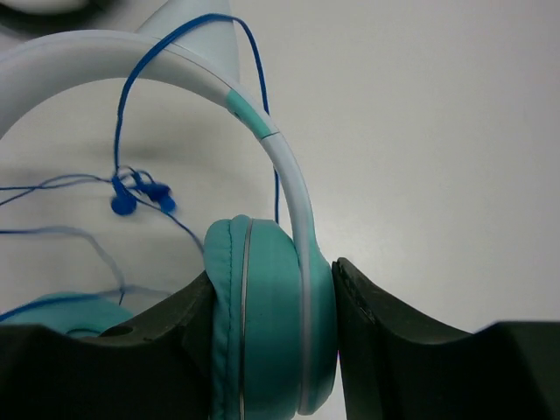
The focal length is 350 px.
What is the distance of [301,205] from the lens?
0.423 ft

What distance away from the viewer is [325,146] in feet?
1.00

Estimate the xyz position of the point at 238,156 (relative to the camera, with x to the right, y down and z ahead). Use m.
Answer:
(-0.039, -0.048, 0.295)

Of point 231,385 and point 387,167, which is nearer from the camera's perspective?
point 231,385

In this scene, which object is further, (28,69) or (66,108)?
(66,108)

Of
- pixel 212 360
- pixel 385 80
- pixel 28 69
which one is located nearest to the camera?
pixel 212 360

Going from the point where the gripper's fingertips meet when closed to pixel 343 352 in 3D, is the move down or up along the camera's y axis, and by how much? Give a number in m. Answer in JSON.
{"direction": "down", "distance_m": 0.024}

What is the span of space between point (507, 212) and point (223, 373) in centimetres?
31.5

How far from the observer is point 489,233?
31.4 centimetres

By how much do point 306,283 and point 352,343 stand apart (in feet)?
0.09

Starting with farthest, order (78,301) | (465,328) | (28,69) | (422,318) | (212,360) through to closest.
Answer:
(465,328) → (78,301) → (28,69) → (212,360) → (422,318)

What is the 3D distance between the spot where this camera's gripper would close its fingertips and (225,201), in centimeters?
15.2

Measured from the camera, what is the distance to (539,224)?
1.056 ft

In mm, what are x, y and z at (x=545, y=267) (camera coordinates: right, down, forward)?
(244, 51, 317)

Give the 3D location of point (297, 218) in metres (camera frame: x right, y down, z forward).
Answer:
(0.005, 0.002, 0.129)

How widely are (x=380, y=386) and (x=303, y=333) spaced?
0.04 m

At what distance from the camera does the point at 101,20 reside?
0.28m

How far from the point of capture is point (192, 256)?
28.0 cm

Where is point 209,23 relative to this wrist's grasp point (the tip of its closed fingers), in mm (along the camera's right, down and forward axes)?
(-31, -107, 3)

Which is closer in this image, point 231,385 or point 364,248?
point 231,385

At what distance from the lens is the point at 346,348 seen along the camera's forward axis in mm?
110

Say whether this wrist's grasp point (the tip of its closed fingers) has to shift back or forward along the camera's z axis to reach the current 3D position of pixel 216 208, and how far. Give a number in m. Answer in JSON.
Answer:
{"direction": "forward", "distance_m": 0.139}

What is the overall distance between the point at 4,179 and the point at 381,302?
31.0cm

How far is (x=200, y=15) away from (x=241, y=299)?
12.3 centimetres

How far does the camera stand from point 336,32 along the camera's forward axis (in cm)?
32.1

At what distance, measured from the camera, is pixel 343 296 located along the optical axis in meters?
0.11
